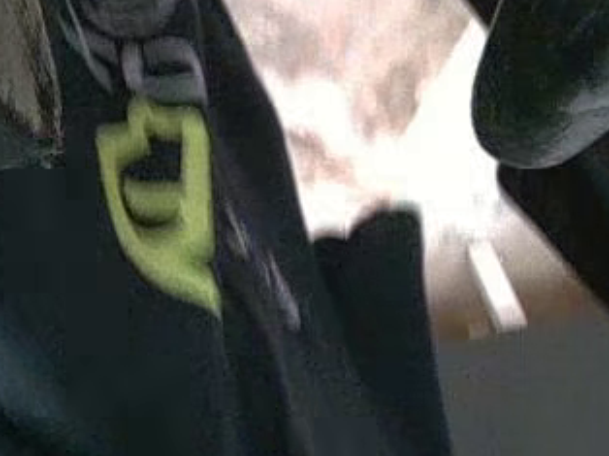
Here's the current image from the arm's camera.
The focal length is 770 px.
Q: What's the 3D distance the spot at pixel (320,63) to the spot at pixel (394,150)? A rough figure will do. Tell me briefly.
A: My estimate is 20 cm.
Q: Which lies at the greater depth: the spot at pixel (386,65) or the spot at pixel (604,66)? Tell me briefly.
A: Looks like the spot at pixel (386,65).
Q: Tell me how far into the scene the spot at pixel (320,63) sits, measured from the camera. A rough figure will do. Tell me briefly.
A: Its depth is about 101 cm.
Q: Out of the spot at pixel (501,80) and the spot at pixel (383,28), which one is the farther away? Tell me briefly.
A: the spot at pixel (383,28)
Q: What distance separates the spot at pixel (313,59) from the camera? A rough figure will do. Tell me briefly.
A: Maybe 101 cm.
